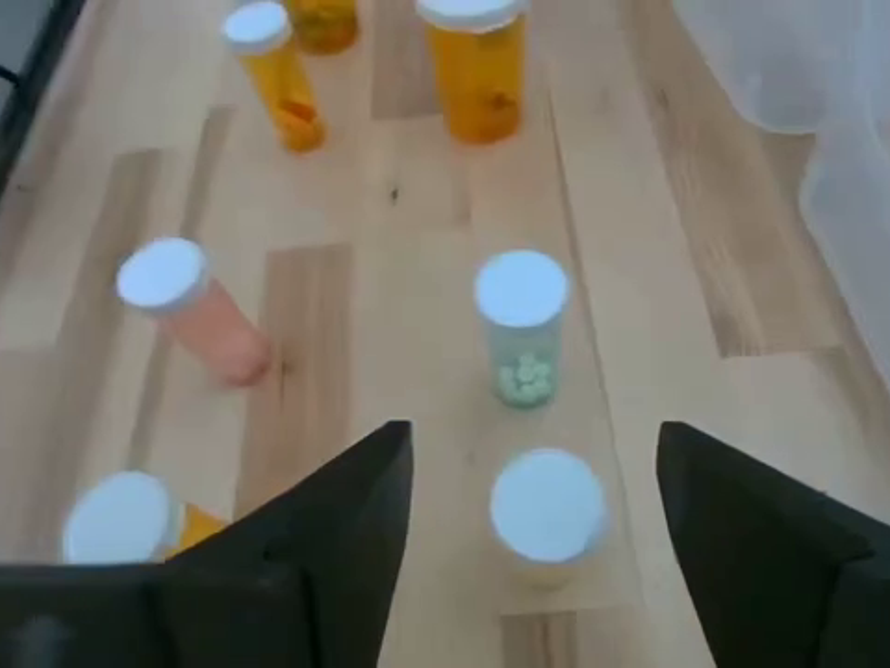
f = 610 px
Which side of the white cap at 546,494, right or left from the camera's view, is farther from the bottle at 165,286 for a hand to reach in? right
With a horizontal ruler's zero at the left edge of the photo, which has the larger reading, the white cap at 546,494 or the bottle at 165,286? the white cap
